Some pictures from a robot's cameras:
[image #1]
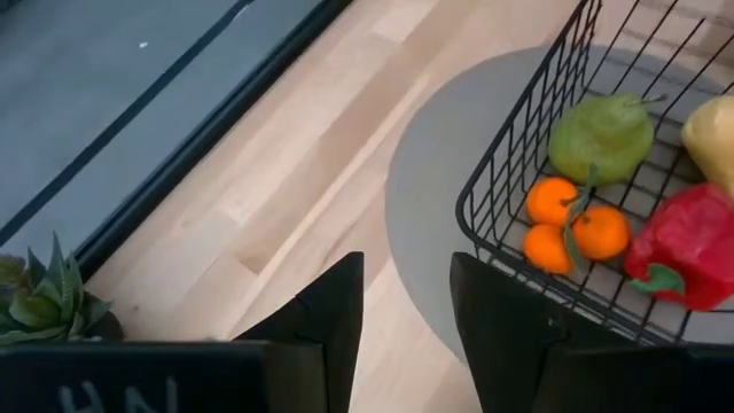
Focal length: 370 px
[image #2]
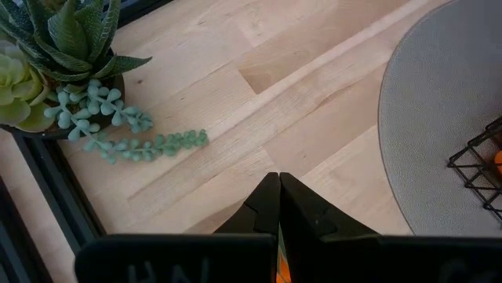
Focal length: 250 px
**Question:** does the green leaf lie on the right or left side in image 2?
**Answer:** Left.

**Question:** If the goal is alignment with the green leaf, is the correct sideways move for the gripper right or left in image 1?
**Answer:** Left.

